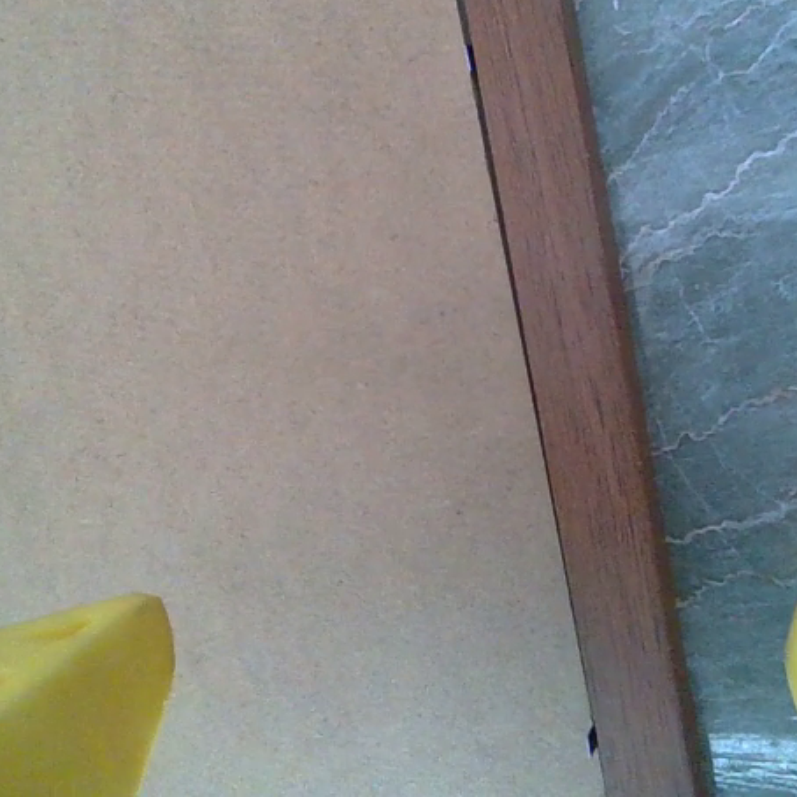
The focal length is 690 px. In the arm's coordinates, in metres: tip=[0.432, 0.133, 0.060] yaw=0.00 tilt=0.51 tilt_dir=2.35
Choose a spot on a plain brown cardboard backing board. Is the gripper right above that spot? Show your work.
Plain brown cardboard backing board: pixel (218, 371)
Where the gripper would land: (551, 541)
Gap right in the picture ≈ -0.077 m
Gap up in the picture ≈ 0.029 m
Picture right, in the arm's axes = (cos(yaw), sin(yaw)) = (cos(0.00), sin(0.00)) = (1.000, 0.000)
Picture up, in the arm's axes = (-sin(yaw), cos(yaw)) = (0.000, 1.000)
Move = gap right × picture right + gap up × picture up = -0.077 × (1.000, 0.000) + 0.029 × (0.000, 1.000) = (-0.077, 0.029) m
Goal = tip + move = (0.432, 0.133) + (-0.077, 0.029) = (0.355, 0.162) m
Length of the move = √((-0.077)² + 0.029²) = 0.082 m
Lined up (within 0.02 m)? 0.082 ≥ 0.02, so no
